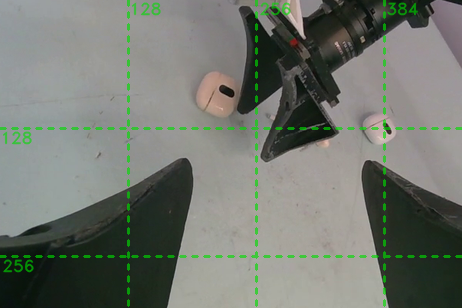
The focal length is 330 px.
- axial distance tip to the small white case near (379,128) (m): 0.219
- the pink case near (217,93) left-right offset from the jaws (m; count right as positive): -0.066
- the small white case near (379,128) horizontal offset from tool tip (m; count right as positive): 0.147
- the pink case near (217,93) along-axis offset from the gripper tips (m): 0.181
